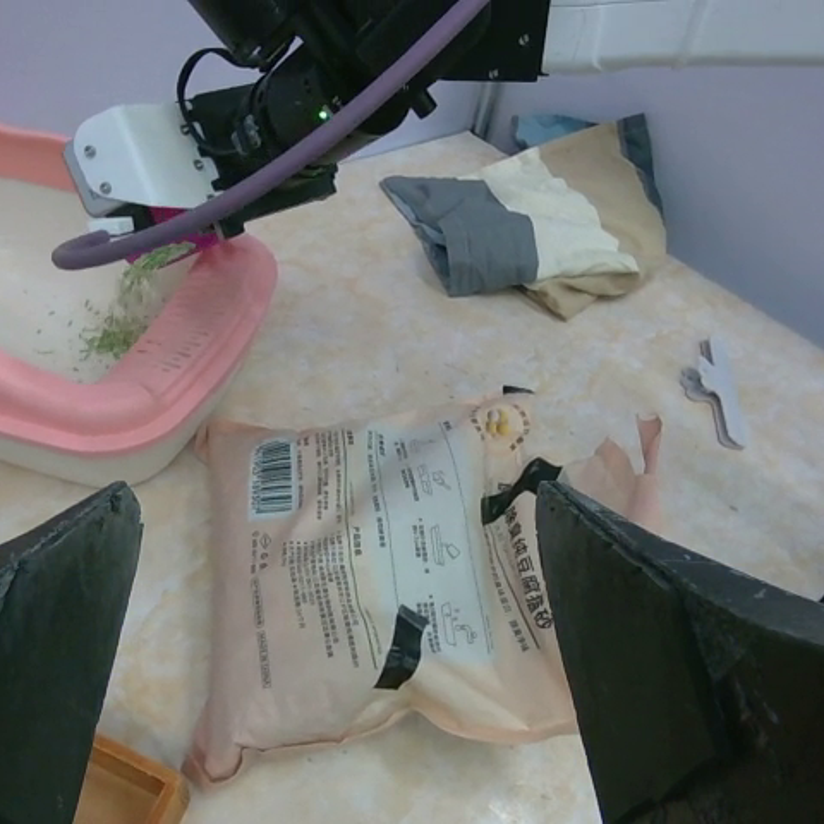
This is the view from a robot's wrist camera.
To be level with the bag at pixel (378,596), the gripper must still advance 9 cm.
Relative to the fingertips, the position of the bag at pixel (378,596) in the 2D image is lower.
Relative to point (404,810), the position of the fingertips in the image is higher.
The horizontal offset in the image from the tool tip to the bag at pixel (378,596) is 2 cm to the right.
